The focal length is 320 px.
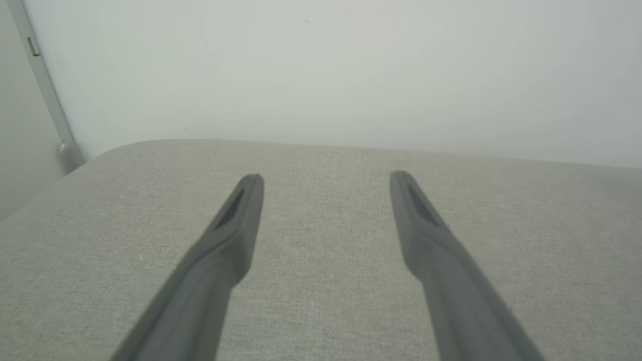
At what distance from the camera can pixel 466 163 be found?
44.9 cm

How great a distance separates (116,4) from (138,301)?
60.5 cm

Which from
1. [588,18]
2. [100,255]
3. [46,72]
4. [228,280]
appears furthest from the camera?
[46,72]

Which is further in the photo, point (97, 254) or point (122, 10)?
point (122, 10)

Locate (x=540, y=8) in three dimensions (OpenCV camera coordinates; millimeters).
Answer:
(386, -302, 513)

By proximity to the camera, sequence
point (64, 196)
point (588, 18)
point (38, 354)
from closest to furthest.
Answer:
point (38, 354)
point (64, 196)
point (588, 18)

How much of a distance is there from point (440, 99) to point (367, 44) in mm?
183

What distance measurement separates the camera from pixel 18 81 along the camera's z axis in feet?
2.109

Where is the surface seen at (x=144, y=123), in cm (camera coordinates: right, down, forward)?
(-40.1, -13.1, 74.2)

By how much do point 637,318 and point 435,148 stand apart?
1.559 feet

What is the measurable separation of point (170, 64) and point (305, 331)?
61.8 cm

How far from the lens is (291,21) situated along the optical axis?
1.899ft

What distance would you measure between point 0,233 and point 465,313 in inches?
17.84

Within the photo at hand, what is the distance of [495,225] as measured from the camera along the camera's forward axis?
32.5 centimetres

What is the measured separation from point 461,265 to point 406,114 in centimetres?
61.5

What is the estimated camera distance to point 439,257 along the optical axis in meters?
0.071

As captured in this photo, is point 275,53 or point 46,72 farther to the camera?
point 46,72

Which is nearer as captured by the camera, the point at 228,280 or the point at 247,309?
the point at 228,280

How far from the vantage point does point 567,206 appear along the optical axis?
1.160ft

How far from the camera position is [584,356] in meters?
0.214

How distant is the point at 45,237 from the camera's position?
1.071ft

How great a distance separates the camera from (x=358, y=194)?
1.232 ft

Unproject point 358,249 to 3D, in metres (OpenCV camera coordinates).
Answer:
(0.035, 0.063, 0.299)
